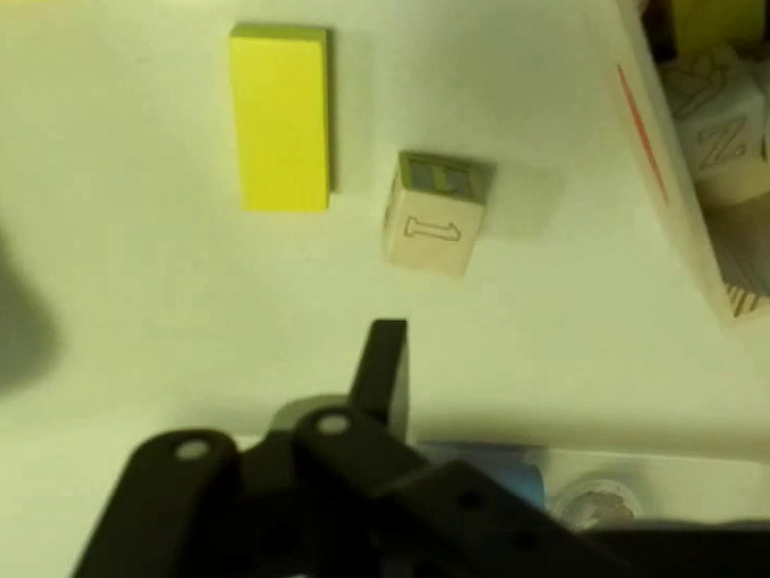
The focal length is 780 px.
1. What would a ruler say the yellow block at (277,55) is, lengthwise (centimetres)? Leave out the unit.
6.1
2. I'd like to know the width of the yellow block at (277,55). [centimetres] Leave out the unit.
2.9
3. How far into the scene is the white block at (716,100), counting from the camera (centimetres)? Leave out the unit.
23.5
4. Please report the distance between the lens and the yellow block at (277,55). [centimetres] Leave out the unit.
24.1
